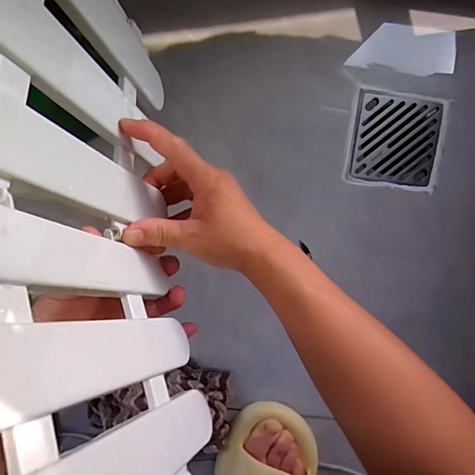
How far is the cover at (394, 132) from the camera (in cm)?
41.9
